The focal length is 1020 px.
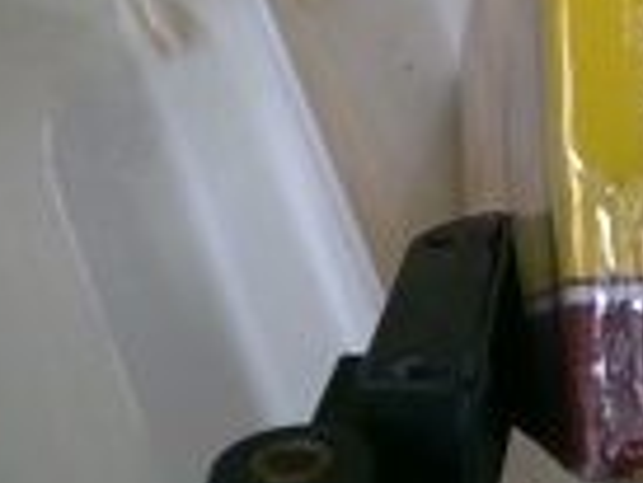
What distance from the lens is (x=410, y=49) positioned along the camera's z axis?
19.3 cm

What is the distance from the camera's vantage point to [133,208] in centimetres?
19.7

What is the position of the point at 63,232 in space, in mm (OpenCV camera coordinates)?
(-45, -2, 197)

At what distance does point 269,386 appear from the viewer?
19.1cm

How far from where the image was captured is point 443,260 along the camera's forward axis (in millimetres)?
92

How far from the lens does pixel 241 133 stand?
0.196 metres

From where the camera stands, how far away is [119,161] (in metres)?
0.197

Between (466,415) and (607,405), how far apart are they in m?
0.011

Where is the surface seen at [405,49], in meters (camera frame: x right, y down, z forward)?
(0.016, -0.036, 0.193)

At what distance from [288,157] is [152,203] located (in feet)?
0.085

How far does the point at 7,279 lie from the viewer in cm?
18.2

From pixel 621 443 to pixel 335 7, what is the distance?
0.145 metres

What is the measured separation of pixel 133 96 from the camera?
0.198 metres

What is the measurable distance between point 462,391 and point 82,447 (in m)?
0.125

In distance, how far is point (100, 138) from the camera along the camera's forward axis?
198 mm

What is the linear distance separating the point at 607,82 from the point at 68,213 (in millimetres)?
147

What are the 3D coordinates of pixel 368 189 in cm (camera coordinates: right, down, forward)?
(0.9, -1.0, 19.2)

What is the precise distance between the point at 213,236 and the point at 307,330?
0.080ft
